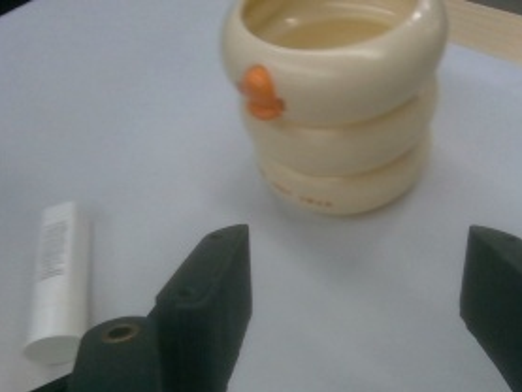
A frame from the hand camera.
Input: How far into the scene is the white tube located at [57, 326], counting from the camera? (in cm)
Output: 18.5cm
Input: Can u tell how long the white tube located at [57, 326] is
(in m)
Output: 0.088m
